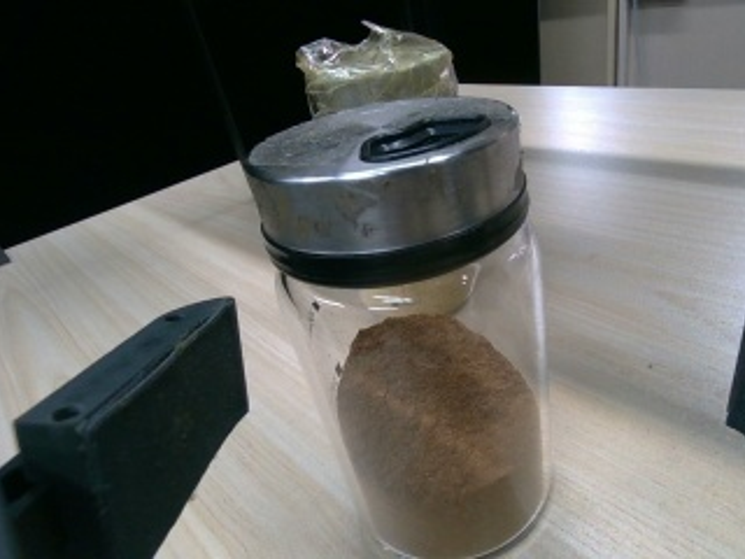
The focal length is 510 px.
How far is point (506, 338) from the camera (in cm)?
10.6
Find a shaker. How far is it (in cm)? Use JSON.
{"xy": [420, 327], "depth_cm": 9.5}
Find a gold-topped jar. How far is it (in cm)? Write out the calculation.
Pixel: (380, 61)
Opposite edges: (305, 74), (450, 52)
Apparent size = √((450 − 305)² + (74 − 52)²) = 147 px
Actual size ≈ 5.2 cm
Depth = focal length × actual size ÷ apparent size = 510 × 5.2 ÷ 147 = 18.0 cm
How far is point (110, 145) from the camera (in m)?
0.940
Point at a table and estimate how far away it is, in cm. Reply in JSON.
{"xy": [699, 234], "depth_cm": 25.4}
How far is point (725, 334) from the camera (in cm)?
19.2
